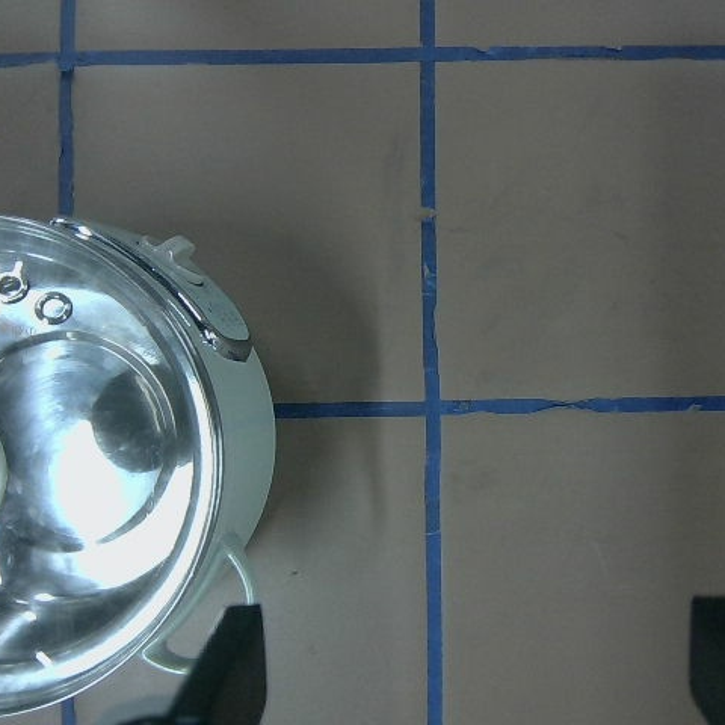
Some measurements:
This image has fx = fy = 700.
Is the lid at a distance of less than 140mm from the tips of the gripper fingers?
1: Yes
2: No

2

